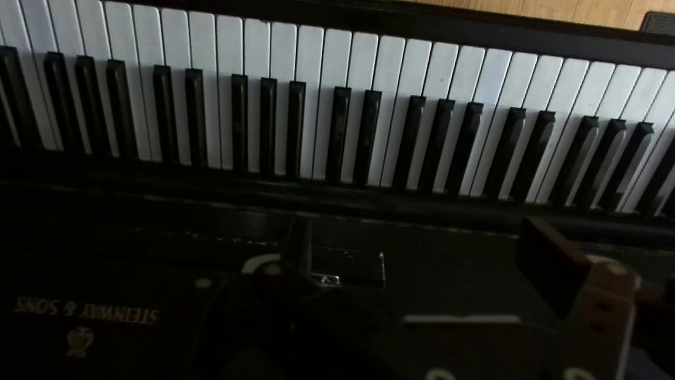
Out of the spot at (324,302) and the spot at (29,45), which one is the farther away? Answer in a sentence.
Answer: My answer is the spot at (29,45).
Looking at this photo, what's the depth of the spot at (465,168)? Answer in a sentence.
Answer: It's 376 mm away.
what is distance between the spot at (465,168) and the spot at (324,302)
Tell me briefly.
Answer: approx 313 mm
